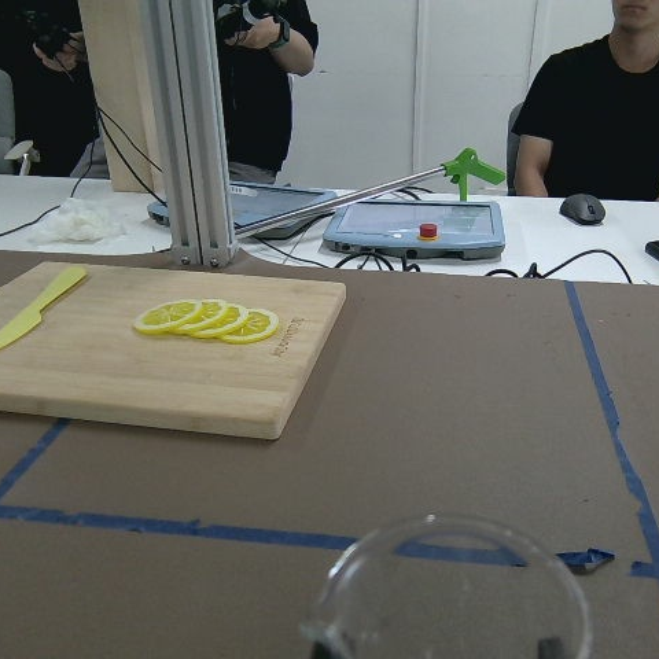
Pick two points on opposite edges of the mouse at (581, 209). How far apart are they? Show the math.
Actual span ≈ 8.1 cm
Opposite edges: (560, 209), (604, 209)
Apparent span = 604 − 560 = 44 px
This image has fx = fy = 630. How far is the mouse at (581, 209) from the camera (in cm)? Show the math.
Depth = focal length × actual span ÷ apparent span = 630 × 8.1 ÷ 44 = 116.0 cm
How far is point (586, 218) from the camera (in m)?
1.183
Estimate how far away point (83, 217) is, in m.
1.086
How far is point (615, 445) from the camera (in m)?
0.443
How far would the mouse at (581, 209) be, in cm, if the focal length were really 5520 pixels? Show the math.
Depth = focal length × actual span ÷ apparent span = 5520 × 8.1 ÷ 44 = 1016.2 cm
